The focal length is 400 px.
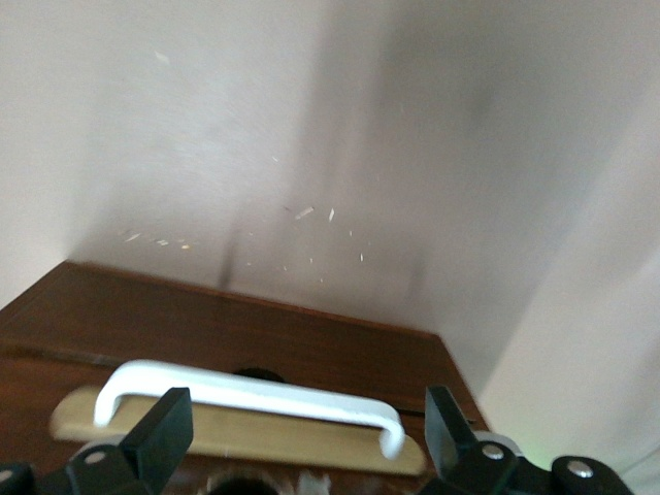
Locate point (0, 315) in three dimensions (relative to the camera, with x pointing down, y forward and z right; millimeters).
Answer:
(40, 250, -210)

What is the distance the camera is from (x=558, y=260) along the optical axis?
0.37 metres

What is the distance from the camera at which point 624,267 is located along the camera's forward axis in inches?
14.98

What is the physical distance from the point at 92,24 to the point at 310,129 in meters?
0.16

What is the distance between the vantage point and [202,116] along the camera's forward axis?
11.42 inches

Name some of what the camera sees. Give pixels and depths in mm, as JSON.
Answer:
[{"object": "drawer", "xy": [237, 433], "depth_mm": 212}]

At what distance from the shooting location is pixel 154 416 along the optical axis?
0.13 meters

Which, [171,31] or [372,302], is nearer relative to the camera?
[171,31]

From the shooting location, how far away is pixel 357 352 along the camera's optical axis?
12.85 inches

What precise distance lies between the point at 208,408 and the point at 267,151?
0.609 ft

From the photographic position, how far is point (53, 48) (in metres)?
0.26

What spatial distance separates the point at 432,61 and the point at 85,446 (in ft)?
1.03

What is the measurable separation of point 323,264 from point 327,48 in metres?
0.17

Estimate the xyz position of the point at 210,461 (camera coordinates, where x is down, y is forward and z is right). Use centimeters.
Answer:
(10.6, 20.1, -6.2)

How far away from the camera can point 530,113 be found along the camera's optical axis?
311mm

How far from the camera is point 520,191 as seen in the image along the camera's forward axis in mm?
338

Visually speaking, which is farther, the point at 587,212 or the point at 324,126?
the point at 587,212

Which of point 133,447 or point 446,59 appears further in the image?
point 446,59
